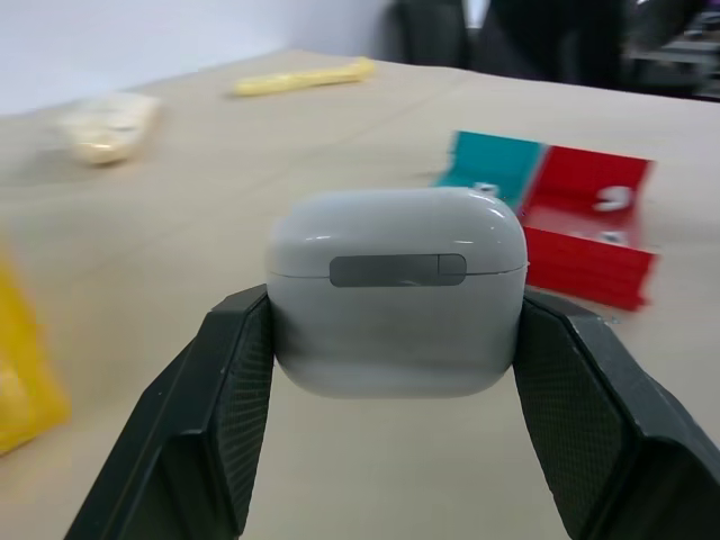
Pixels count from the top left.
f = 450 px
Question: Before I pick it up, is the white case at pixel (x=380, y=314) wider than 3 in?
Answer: nope

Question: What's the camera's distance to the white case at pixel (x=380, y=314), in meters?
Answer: around 0.086 m

